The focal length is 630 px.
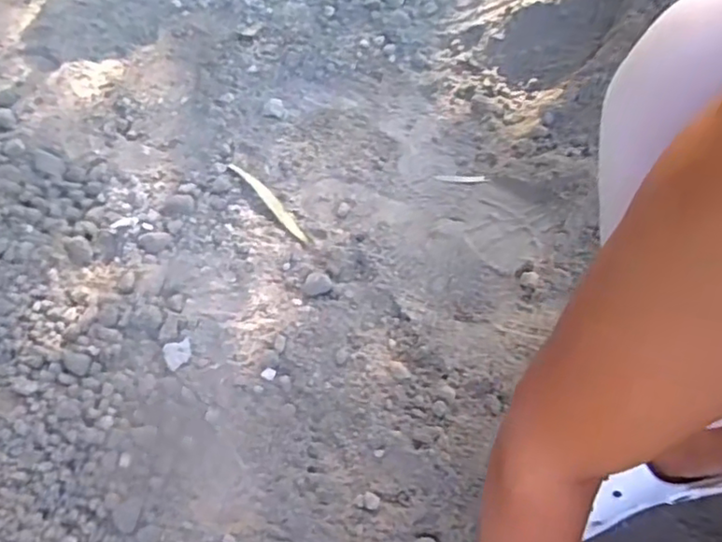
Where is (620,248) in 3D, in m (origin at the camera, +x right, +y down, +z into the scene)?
(0.108, -0.009, 0.263)

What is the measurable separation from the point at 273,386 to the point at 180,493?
0.140 metres

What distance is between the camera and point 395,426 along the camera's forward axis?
2.129ft

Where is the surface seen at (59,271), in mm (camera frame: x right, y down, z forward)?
(-355, 1, 728)

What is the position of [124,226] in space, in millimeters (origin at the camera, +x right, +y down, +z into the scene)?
(-293, -55, 770)

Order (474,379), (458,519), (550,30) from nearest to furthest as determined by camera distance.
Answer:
(458,519), (474,379), (550,30)

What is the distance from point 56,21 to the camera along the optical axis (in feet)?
3.348

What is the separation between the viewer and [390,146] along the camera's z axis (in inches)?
34.63

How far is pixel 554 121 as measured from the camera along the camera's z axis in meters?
0.836

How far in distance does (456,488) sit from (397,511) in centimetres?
6.3

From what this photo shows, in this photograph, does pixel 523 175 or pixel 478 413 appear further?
pixel 523 175

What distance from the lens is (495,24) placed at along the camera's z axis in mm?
962

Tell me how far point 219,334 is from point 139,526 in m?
0.215

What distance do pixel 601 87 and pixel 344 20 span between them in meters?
0.415

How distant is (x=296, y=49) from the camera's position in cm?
95.5

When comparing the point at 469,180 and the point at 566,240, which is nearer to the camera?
the point at 566,240

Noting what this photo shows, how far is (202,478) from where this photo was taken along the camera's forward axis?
62.9cm

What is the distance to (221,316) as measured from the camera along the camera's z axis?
28.70 inches

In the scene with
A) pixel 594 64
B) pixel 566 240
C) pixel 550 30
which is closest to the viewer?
pixel 566 240

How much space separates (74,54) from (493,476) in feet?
2.988

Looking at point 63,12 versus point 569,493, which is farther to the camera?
point 63,12

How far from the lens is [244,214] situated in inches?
31.63

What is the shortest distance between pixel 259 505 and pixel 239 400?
0.359 ft
